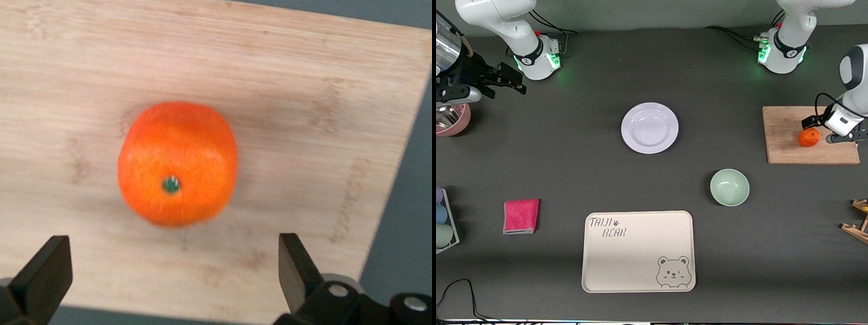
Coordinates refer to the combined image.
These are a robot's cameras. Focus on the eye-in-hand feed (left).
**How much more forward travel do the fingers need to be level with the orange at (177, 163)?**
1.6 centimeters

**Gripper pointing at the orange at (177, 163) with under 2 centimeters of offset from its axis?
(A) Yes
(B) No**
B

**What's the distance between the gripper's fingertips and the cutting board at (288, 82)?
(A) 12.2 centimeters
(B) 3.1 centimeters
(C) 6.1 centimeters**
A

